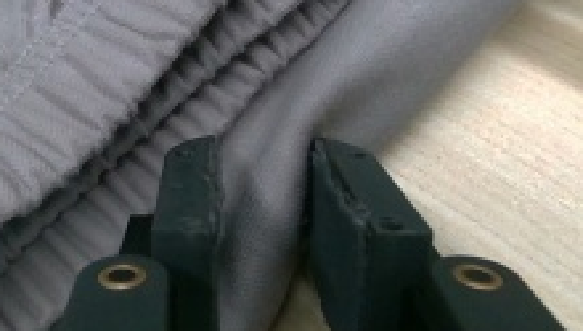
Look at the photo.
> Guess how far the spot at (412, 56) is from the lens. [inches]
The distance from the camera to the spot at (412, 56) is 3.9 in.
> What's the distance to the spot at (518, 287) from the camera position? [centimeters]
Relative to the camera, the spot at (518, 287) sits at a depth of 6.9 cm.
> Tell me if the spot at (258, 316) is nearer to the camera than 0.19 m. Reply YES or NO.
YES
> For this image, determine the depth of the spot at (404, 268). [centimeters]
The distance between the lens and the spot at (404, 268) is 7.2 cm.
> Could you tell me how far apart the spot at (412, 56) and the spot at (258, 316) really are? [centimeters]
Going straight from the spot at (412, 56) to the spot at (258, 316) covers 4.9 cm.
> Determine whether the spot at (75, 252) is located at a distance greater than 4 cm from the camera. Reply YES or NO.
YES
